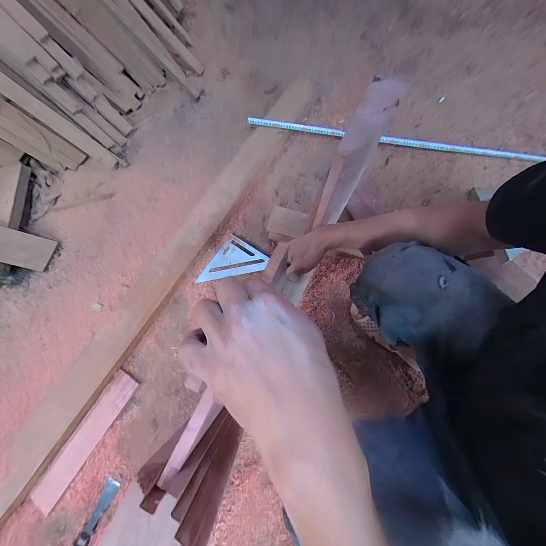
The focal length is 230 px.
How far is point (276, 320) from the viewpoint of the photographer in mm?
162

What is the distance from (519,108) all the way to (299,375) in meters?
1.242

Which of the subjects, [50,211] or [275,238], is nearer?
[275,238]

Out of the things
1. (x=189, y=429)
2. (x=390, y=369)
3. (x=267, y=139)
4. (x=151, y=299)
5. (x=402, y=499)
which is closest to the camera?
(x=189, y=429)

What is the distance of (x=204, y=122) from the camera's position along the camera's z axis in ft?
2.864

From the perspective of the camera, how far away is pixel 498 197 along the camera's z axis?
303 millimetres

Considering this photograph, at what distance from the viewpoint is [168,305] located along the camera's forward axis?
69.8 centimetres

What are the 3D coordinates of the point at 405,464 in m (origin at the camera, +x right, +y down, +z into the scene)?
(0.174, 0.252, 0.306)

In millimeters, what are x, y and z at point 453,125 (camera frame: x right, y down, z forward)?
(626, -511, 806)

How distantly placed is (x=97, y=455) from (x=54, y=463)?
0.348 feet

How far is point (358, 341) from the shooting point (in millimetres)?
641

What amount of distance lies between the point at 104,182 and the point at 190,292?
1.811ft

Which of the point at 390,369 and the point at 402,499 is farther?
the point at 390,369

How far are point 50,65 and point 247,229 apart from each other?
2.461 feet

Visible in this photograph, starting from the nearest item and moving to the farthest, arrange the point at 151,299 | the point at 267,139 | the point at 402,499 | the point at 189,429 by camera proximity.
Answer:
the point at 189,429 → the point at 402,499 → the point at 151,299 → the point at 267,139

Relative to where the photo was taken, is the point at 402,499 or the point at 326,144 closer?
the point at 402,499

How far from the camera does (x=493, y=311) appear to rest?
0.308m

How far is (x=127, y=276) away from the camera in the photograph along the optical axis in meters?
0.733

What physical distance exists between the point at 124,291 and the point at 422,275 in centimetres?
77.2

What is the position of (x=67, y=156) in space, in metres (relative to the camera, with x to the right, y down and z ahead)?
(-0.728, -0.413, 0.824)

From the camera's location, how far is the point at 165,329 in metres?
0.677

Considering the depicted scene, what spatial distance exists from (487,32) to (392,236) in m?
1.204

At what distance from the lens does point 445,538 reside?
25.6 centimetres
